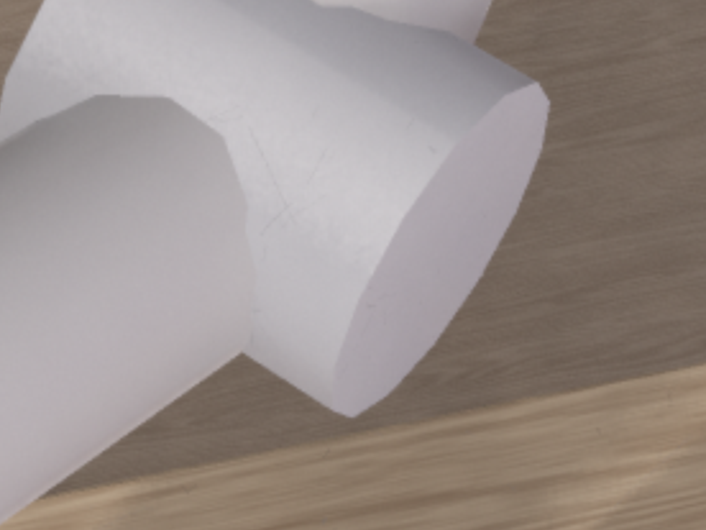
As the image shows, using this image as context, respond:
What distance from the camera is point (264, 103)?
1.803ft

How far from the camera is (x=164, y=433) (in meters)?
1.533

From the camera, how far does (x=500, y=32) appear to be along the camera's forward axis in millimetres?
1620

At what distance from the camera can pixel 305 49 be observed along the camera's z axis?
1.819ft

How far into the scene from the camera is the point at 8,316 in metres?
0.513

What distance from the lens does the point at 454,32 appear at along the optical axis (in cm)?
58.8

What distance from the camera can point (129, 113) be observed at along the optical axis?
552mm

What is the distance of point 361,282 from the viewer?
539 mm
